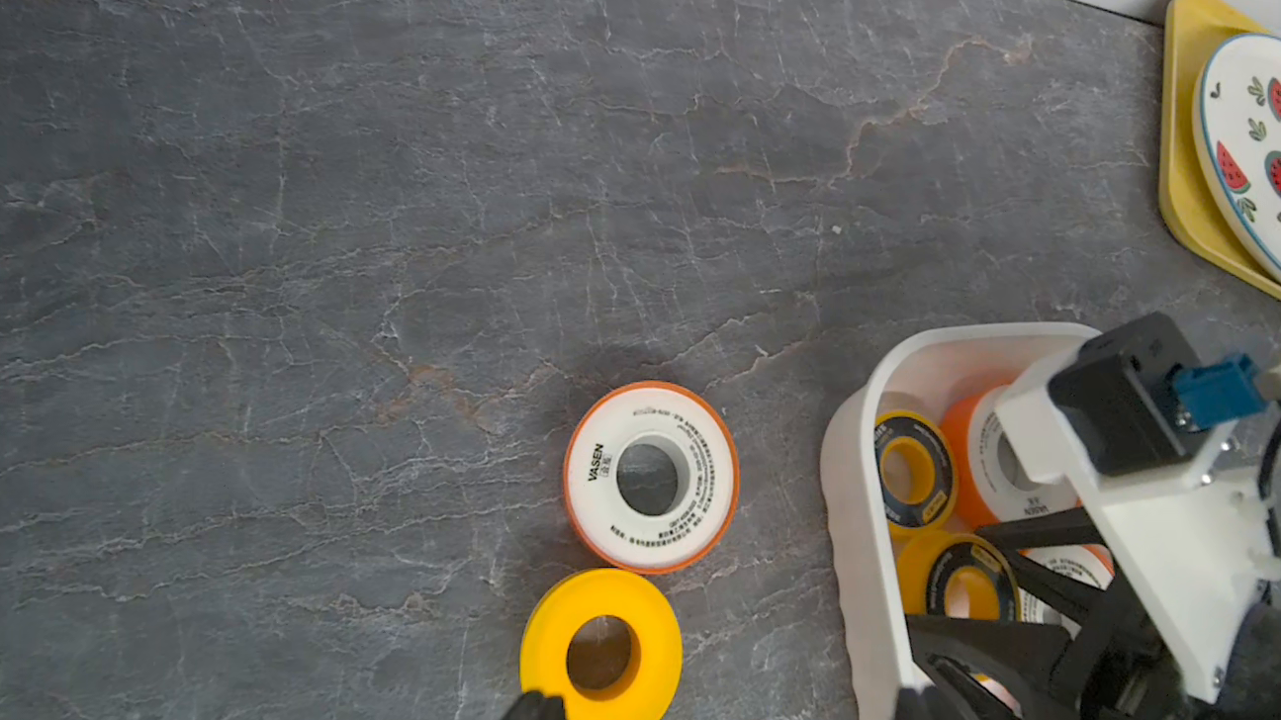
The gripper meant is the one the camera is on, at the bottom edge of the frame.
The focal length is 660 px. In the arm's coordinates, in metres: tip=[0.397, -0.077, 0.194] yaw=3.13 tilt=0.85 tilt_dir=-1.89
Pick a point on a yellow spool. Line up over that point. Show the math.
Yellow spool: pixel (602, 659)
Going straight down, the gripper lands at: (581, 637)
Offset right in the image ≈ 0.012 m
Offset up in the image ≈ -0.009 m
Image right, in the arm's axes = (cos(yaw), sin(yaw)) = (cos(3.13), sin(3.13)) = (-1.000, 0.012)
Image up, in the arm's axes = (-sin(yaw), cos(yaw)) = (-0.012, -1.000)
Move = offset right × image right + offset up × image up = 0.012 × (-1.000, 0.012) + (-0.009) × (-0.012, -1.000) = (-0.012, 0.009) m
New position = tip + move = (0.397, -0.077) + (-0.012, 0.009) = (0.385, -0.068) m
Length of the move = √((-0.012)² + 0.009²) = 0.015 m
Lined up before moving (within 0.02 m)? 0.015 < 0.02, so yes
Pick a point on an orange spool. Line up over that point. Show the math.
Orange spool: pixel (651, 473)
Going straight down, the gripper lands at: (581, 637)
Offset right in the image ≈ 0.029 m
Offset up in the image ≈ 0.060 m
Image right, in the arm's axes = (cos(yaw), sin(yaw)) = (cos(3.13), sin(3.13)) = (-1.000, 0.012)
Image up, in the arm's axes = (-sin(yaw), cos(yaw)) = (-0.012, -1.000)
Move = offset right × image right + offset up × image up = 0.029 × (-1.000, 0.012) + 0.060 × (-0.012, -1.000) = (-0.030, -0.060) m
New position = tip + move = (0.397, -0.077) + (-0.030, -0.060) = (0.367, -0.137) m
Length of the move = √((-0.030)² + (-0.060)²) = 0.067 m
Lined up before moving (within 0.02 m)? 0.067 ≥ 0.02, so no
